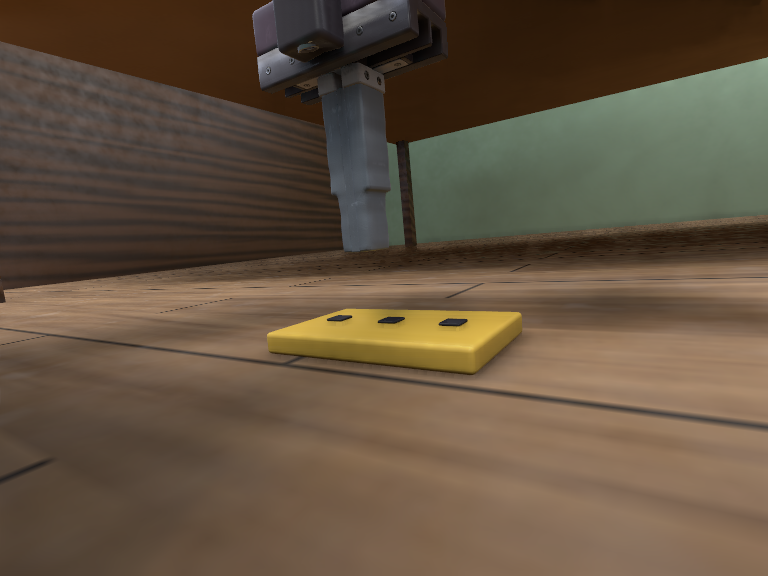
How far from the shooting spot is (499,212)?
3.163 metres

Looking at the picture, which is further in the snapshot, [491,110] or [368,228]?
[491,110]

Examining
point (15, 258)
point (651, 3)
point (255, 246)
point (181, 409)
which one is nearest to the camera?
point (181, 409)

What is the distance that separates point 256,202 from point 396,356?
3097 millimetres

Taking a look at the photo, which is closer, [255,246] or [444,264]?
[444,264]

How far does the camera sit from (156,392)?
225mm

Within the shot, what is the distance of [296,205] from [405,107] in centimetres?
163.7

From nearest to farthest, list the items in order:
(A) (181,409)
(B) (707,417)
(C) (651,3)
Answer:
1. (B) (707,417)
2. (A) (181,409)
3. (C) (651,3)

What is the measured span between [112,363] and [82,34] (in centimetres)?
128.3

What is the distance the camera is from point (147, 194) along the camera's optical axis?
2429 millimetres

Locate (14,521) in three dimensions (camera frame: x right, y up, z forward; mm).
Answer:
(-108, -68, 120)

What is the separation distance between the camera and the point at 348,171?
251 mm

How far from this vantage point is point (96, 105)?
2213mm

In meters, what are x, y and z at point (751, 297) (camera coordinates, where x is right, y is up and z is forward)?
(0.283, -0.007, 0.318)

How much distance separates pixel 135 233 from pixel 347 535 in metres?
2.701

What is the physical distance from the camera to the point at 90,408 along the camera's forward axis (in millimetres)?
210

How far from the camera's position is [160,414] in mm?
193

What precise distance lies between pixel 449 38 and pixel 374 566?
1558 millimetres

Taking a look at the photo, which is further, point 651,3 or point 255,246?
point 255,246

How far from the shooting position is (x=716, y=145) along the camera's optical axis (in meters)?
2.418

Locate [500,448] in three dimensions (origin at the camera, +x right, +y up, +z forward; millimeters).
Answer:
(38, -52, 135)

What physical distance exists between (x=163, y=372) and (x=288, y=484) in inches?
6.98

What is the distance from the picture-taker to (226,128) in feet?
9.458
